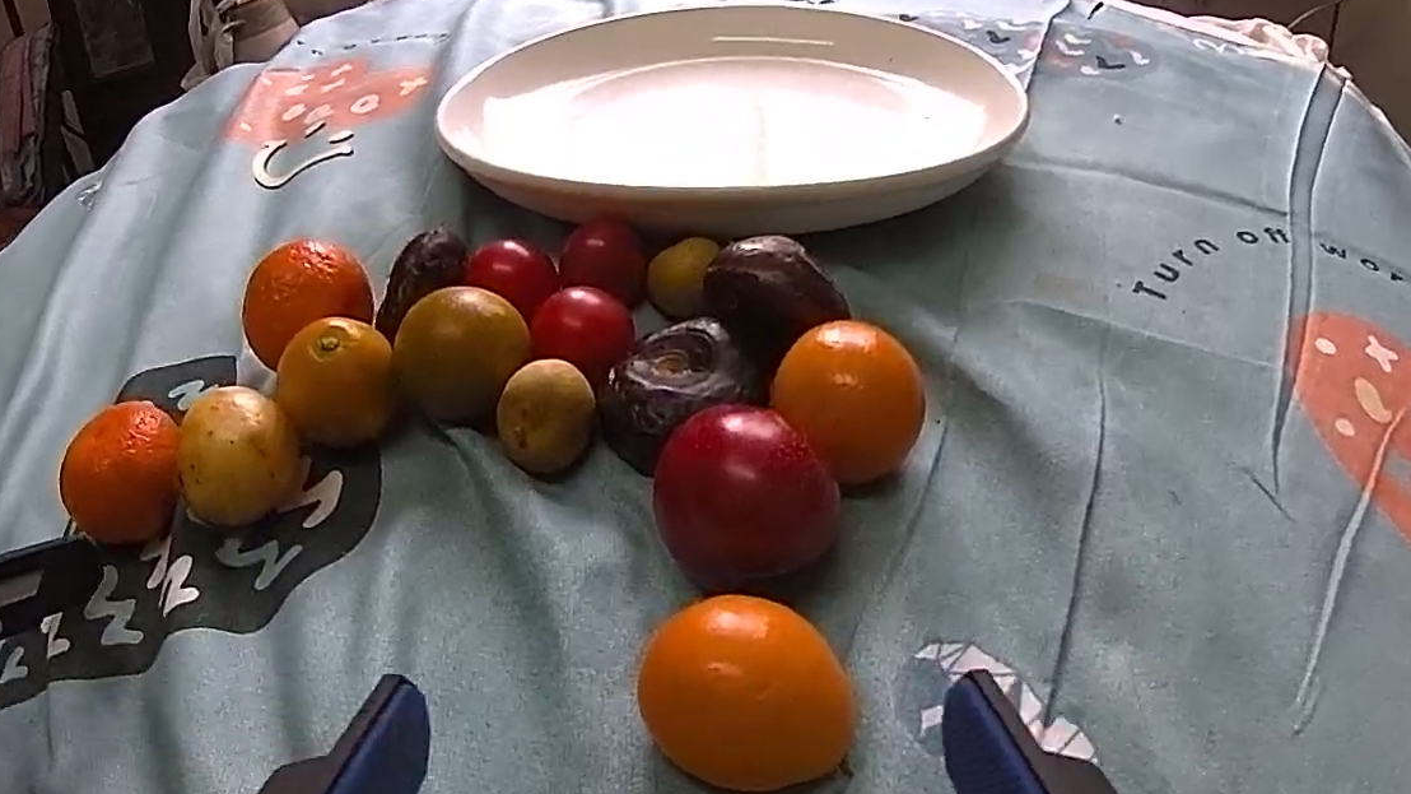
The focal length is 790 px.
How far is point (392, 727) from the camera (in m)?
0.099
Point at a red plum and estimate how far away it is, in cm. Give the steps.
Pixel: (745, 505)
Endpoints: (697, 413), (786, 580)
Apparent span = √((786 - 697)² + (580 - 413)²) = 189 px
Physical span ≈ 4.0 cm
Distance = focal length × physical span / apparent span = 790 × 4.0 / 189 = 16.7 cm
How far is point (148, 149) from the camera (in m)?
0.392
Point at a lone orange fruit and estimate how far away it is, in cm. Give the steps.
Pixel: (745, 688)
Endpoints: (642, 720), (845, 669)
Apparent span = √((845 - 642)² + (720 - 669)²) = 209 px
Physical span ≈ 3.8 cm
Distance = focal length × physical span / apparent span = 790 × 3.8 / 209 = 14.4 cm
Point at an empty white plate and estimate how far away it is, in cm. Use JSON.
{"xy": [735, 115], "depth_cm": 33.9}
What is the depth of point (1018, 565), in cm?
16.8
